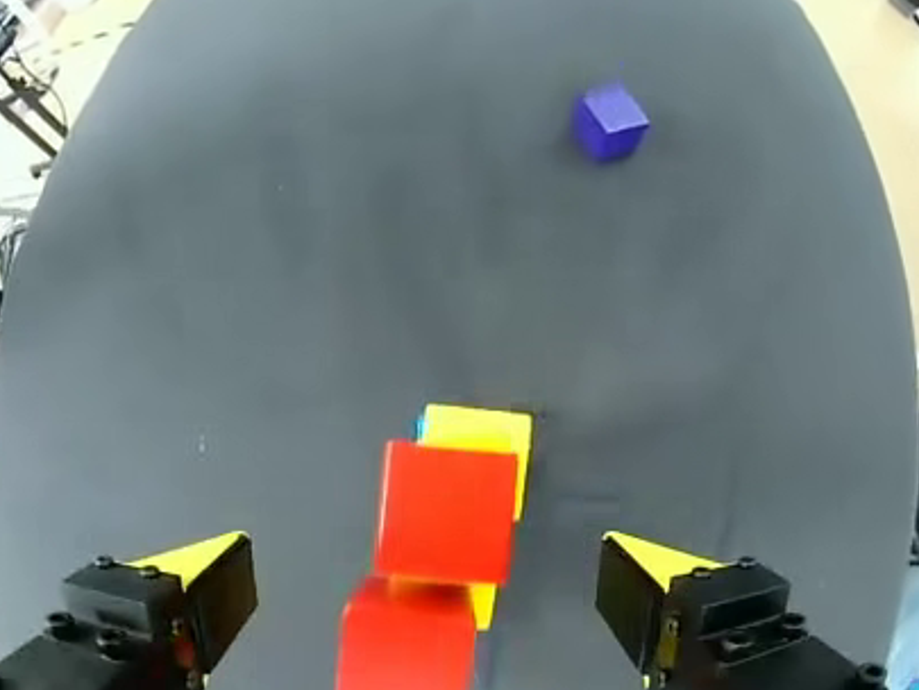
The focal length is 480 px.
<question>What's the red cube at (445, 523)'s width?
[A] 5 cm
[B] 3 cm</question>
<answer>B</answer>
<question>Could you figure out which of the purple cube at (613, 125) and the red cube at (445, 523) is farther away?
[A] the red cube
[B] the purple cube</question>
<answer>B</answer>
